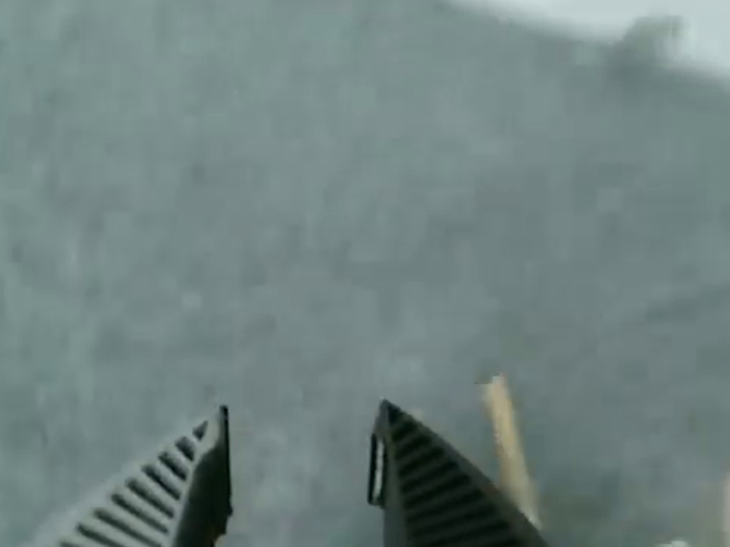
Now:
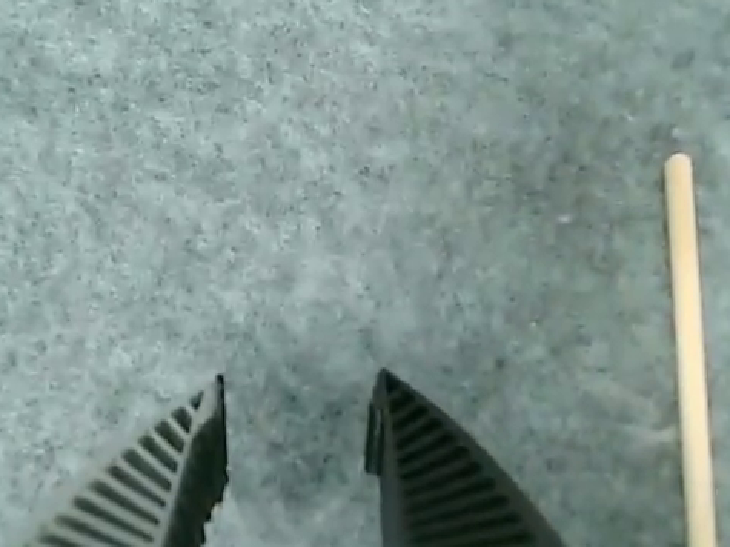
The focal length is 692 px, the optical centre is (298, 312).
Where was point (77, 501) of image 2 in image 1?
on the gripper
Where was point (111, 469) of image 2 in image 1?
on the gripper
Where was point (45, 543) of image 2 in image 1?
on the gripper
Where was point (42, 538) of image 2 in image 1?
on the gripper
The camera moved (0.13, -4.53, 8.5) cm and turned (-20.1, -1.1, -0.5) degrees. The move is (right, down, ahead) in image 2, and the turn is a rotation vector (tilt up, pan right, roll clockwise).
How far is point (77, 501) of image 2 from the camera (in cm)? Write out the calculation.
In image 1: it moves with the camera, so can't triangulate
Depth ~ 9.8 cm
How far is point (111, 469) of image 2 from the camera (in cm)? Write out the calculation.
In image 1: it moves with the camera, so can't triangulate
Depth ~ 10.5 cm
